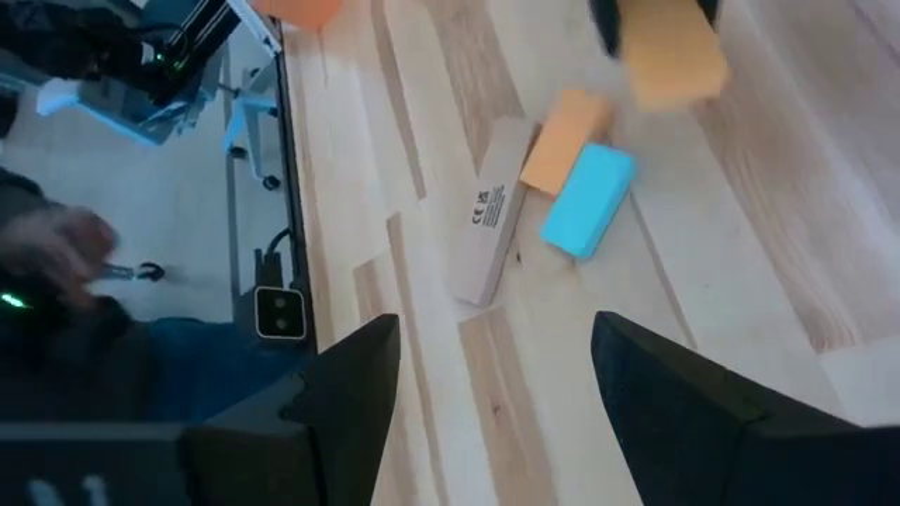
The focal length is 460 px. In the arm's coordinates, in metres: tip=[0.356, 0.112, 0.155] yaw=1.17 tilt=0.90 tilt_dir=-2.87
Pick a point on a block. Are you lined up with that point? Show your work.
Block: pixel (582, 210)
Where the gripper would land if lowered straight down: (668, 366)
Gap right in the image ≈ -0.030 m
Gap up in the image ≈ 0.085 m
Image right, in the arm's axes = (cos(yaw), sin(yaw)) = (cos(1.17), sin(1.17)) = (0.390, 0.921)
Image up, in the arm's axes = (-sin(yaw), cos(yaw)) = (-0.921, 0.390)
Move = gap right × image right + gap up × image up = -0.030 × (0.390, 0.921) + 0.085 × (-0.921, 0.390) = (-0.090, 0.006) m
New position = tip + move = (0.356, 0.112) + (-0.090, 0.006) = (0.266, 0.118) m
Distance to move = √((-0.090)² + 0.006²) = 0.090 m
Lined up (within 0.02 m)? 0.090 ≥ 0.02, so no
